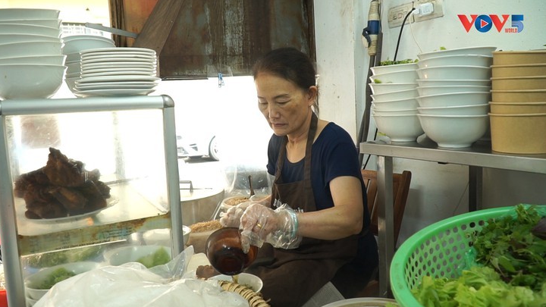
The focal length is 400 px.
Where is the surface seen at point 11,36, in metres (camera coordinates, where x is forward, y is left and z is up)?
(1.19, 0.78, 0.35)

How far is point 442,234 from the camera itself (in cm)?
102

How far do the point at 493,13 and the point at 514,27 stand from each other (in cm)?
12

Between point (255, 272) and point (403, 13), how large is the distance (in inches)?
64.0

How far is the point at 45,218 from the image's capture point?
1281 mm

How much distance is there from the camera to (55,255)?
1387 millimetres

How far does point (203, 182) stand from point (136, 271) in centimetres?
207

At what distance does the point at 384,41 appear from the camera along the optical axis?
95.1 inches

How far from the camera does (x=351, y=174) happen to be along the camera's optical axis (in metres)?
1.63

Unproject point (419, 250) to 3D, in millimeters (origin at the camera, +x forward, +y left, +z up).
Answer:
(934, -345, -228)

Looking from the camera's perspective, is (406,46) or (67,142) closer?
(67,142)

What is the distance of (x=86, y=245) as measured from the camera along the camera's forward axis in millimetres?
1354

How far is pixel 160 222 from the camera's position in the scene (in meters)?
1.44

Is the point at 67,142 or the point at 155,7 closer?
the point at 67,142

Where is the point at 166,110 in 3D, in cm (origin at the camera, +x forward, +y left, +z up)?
(138, 37, 15)

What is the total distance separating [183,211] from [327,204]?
107cm

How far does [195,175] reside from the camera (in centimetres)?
322

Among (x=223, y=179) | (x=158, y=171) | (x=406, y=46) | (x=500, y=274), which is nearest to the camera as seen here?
(x=500, y=274)

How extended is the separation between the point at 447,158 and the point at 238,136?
1992 millimetres

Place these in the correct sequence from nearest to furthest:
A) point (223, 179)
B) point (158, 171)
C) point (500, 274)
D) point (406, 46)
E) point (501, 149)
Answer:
point (500, 274) < point (501, 149) < point (158, 171) < point (406, 46) < point (223, 179)

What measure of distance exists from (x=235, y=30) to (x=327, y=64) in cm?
70

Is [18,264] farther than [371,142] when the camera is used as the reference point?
No

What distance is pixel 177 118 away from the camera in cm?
323
